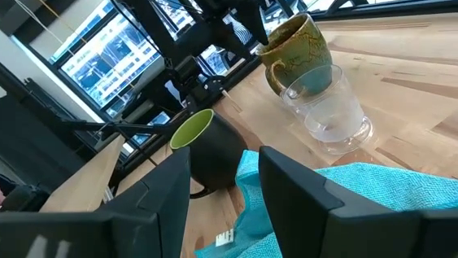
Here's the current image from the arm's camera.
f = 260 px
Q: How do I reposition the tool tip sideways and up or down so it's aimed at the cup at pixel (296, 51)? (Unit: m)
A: Right by 0.132 m and up by 0.001 m
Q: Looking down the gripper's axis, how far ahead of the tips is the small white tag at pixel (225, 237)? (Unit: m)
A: 0.152 m
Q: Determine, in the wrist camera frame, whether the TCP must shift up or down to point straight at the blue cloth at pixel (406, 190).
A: Down
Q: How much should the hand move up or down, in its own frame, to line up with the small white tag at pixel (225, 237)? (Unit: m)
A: Down by 0.200 m
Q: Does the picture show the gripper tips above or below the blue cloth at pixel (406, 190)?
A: Above
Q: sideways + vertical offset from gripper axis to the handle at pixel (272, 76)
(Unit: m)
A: Right by 0.097 m and down by 0.035 m
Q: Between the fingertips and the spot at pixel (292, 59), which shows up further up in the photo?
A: The spot at pixel (292, 59)
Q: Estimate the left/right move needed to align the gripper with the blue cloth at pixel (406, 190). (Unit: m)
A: Right by 0.151 m
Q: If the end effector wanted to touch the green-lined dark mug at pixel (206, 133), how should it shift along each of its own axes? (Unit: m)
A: Left by 0.007 m, down by 0.099 m and forward by 0.237 m
